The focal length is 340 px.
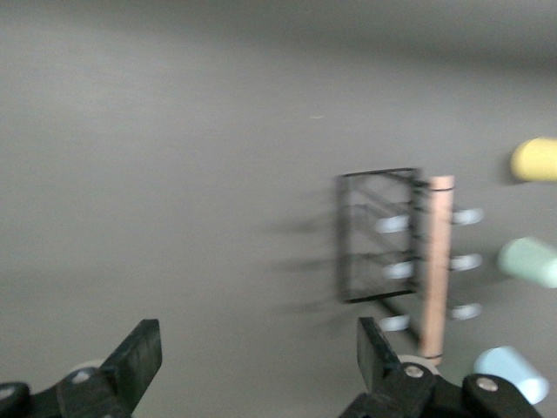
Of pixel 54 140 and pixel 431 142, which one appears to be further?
pixel 431 142

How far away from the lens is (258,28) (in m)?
0.49

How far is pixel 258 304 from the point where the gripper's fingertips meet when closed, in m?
0.42

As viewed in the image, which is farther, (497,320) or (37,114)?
(497,320)

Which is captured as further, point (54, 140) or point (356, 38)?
point (356, 38)

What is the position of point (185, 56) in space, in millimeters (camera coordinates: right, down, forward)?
(-137, -225, 482)

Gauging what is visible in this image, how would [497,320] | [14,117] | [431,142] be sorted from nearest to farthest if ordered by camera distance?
[14,117]
[431,142]
[497,320]

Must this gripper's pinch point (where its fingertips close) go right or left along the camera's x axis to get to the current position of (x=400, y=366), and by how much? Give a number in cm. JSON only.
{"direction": "right", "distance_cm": 4.9}

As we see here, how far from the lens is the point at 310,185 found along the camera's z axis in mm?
547

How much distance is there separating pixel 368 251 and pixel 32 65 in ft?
1.88

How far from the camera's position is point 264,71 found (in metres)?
0.50

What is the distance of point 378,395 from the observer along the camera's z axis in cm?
8.9

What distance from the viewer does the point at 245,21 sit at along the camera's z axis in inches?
19.07

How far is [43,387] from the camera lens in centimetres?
54.9

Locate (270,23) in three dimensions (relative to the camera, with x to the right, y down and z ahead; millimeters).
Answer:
(-16, -277, 490)

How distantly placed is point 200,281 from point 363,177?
31.8cm

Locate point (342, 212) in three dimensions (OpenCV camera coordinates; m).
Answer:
(0.102, -0.001, 0.564)

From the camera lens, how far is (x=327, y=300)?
1.944ft

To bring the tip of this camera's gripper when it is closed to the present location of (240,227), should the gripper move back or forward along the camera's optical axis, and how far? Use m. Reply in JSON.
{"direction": "forward", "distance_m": 0.379}

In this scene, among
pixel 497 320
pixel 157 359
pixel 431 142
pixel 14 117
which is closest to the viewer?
pixel 157 359

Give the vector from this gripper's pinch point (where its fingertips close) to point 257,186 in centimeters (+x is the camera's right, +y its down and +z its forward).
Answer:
(-2.8, -10.3, 37.0)

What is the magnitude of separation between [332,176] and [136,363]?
0.46 m

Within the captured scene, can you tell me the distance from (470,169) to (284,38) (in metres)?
0.38

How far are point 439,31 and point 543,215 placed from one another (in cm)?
38.8

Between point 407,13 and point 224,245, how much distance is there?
0.46 meters

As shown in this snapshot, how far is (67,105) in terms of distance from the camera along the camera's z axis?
472 millimetres

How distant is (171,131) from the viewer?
0.50 meters
